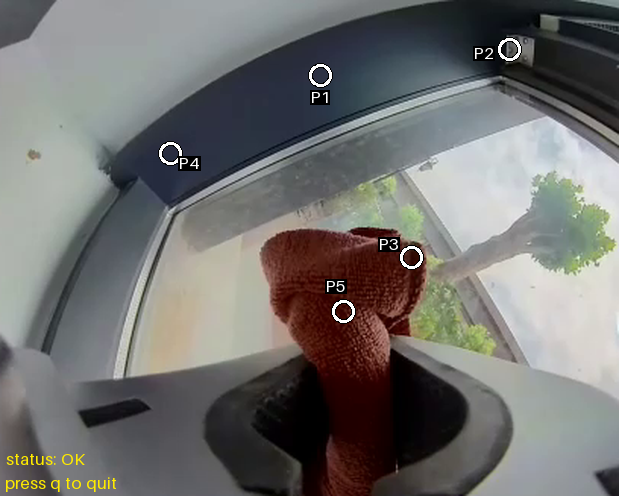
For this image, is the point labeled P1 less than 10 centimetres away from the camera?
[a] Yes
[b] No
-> b
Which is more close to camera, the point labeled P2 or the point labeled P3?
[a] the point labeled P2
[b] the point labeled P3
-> b
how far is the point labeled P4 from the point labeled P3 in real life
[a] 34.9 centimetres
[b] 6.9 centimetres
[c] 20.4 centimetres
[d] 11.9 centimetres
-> a
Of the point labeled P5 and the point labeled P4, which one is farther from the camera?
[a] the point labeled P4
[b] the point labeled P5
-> a
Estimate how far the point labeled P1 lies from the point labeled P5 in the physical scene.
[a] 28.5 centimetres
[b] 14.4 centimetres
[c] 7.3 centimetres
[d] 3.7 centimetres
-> a
